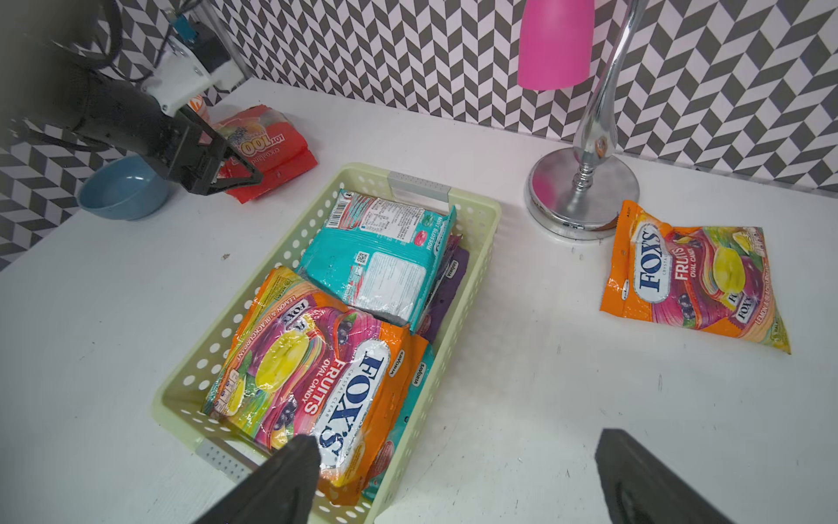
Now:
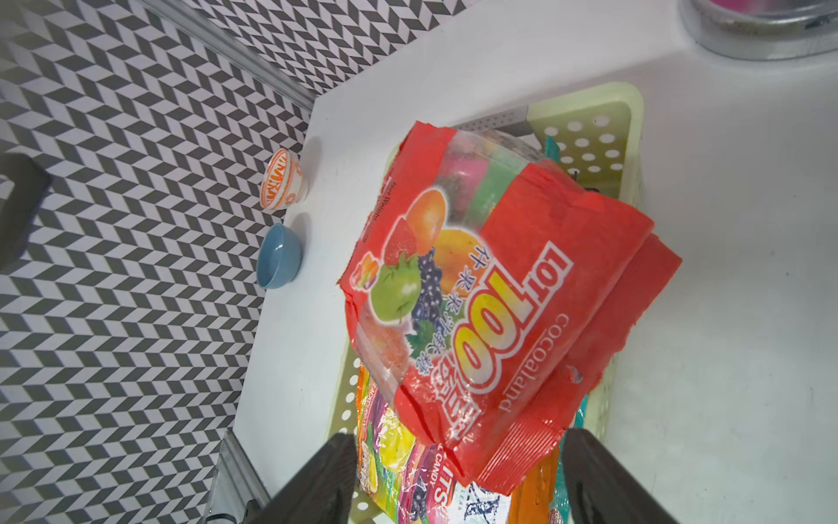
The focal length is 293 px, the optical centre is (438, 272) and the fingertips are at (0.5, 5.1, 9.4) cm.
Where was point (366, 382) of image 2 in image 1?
[256, 318]
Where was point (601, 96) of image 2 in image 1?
[486, 202]
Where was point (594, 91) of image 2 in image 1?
[484, 198]
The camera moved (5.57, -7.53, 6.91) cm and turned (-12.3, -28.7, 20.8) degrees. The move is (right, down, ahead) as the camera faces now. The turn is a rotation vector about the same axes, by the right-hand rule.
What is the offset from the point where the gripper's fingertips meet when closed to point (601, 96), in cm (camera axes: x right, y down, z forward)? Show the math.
Match in image 1: (486, 202)
Lens distortion: small, but non-square pixels can throw off triangulation
Depth: about 16.3 cm
Right of the camera: about 9.0 cm
Down from the camera: about -9.2 cm
From the fingertips = (right, down, depth) - fingertips = (9.0, -9.2, 16.3) - (0.5, 5.1, 9.4) = (8.5, -14.3, 6.9) cm
Between the fingers? no
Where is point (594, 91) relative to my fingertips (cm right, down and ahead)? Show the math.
Match in image 1: (484, 198)
Lens distortion: small, but non-square pixels can throw off triangulation
Depth: about 16.6 cm
Right of the camera: about 8.8 cm
Down from the camera: about -9.7 cm
From the fingertips = (right, down, depth) - fingertips = (8.8, -9.7, 16.6) - (0.5, 5.1, 9.4) = (8.3, -14.8, 7.2) cm
Between the fingers? no
